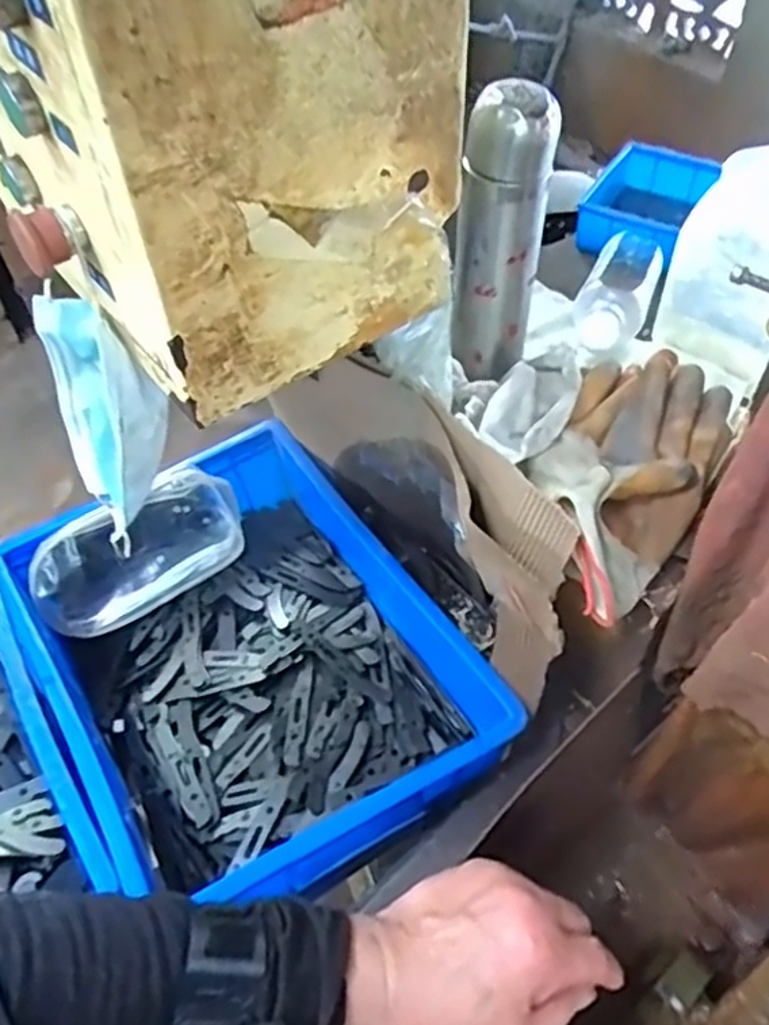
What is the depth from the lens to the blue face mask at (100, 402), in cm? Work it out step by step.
Opposite edges: (46, 283), (128, 554)
Physical size across the view ≈ 19.0 cm
Size in pixels = √((128 − 46)² + (554 − 283)²) = 283 px
Focal length ≈ 780 px
Depth = focal length × physical size ÷ size in pixels = 780 × 19.0 ÷ 283 = 52.4 cm
